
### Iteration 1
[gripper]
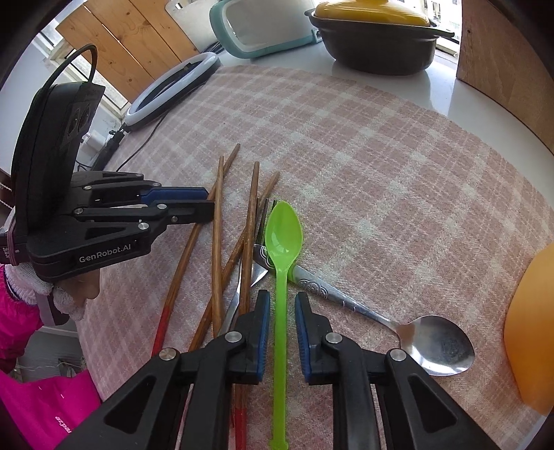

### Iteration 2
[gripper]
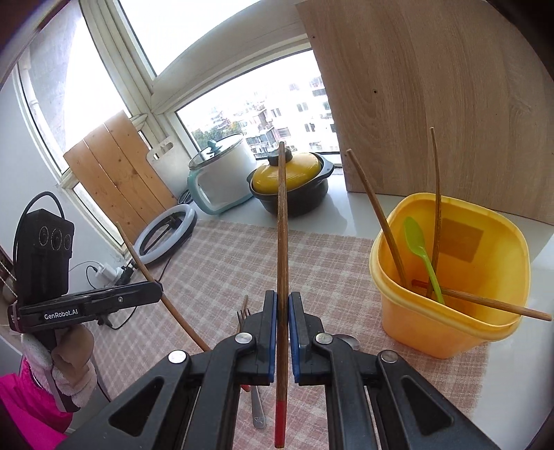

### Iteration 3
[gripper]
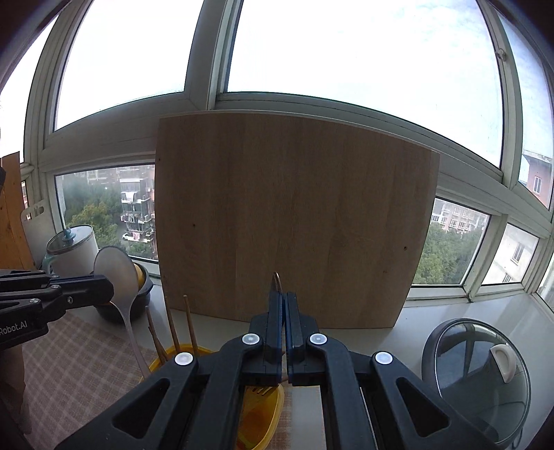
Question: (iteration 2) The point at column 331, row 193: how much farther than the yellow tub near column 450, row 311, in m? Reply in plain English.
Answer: About 0.355 m.

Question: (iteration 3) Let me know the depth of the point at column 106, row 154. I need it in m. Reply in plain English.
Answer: Depth: 0.353 m.

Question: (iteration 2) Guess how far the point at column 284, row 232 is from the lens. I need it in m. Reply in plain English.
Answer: 0.138 m or so.

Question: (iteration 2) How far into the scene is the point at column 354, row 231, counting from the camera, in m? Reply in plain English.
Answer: It's 0.355 m away.

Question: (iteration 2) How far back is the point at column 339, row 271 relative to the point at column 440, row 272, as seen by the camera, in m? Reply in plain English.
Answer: About 0.107 m further away.

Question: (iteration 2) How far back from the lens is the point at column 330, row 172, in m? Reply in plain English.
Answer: Roughly 0.369 m from the viewpoint.

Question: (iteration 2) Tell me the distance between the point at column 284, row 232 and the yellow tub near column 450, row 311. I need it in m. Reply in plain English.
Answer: Approximately 0.123 m.

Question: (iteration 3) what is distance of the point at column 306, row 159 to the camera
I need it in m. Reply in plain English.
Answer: Estimated at 0.329 m.

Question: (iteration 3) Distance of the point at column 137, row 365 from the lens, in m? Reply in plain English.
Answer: Roughly 0.279 m.

